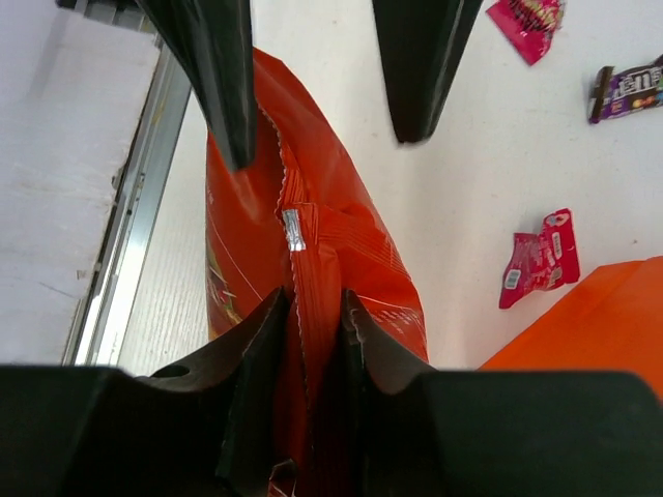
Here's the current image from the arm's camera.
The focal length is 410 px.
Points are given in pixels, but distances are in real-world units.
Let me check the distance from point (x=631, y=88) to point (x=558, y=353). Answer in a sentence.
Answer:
The real-world distance between point (x=631, y=88) and point (x=558, y=353) is approximately 36.0 cm.
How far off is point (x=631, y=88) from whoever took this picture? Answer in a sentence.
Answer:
Along the camera's viewing axis, point (x=631, y=88) is 48.4 cm out.
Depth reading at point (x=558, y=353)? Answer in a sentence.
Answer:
The camera is separated from point (x=558, y=353) by 34.2 cm.
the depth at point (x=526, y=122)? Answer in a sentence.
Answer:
Point (x=526, y=122) sits 47.8 cm from the camera.
